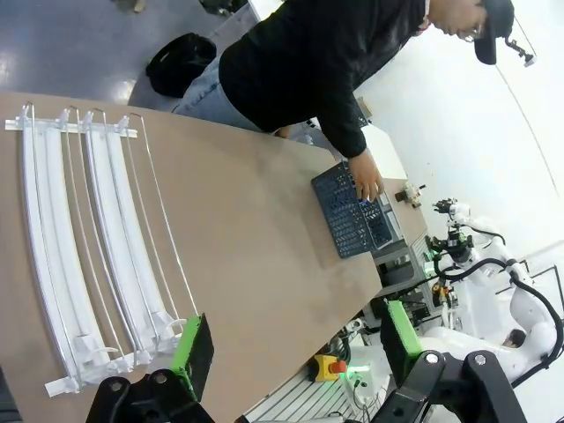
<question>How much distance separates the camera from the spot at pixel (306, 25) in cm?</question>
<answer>66.5</answer>
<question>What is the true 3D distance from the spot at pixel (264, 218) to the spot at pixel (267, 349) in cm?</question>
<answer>30.6</answer>
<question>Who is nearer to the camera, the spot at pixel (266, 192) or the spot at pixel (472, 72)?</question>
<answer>spot at pixel (266, 192)</answer>
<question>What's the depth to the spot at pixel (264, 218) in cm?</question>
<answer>75.3</answer>
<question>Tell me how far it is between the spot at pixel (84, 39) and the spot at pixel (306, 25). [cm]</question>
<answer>199.0</answer>
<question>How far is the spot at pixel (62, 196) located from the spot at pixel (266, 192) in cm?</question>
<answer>50.4</answer>
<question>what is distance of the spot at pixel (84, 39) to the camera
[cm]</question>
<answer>165.4</answer>
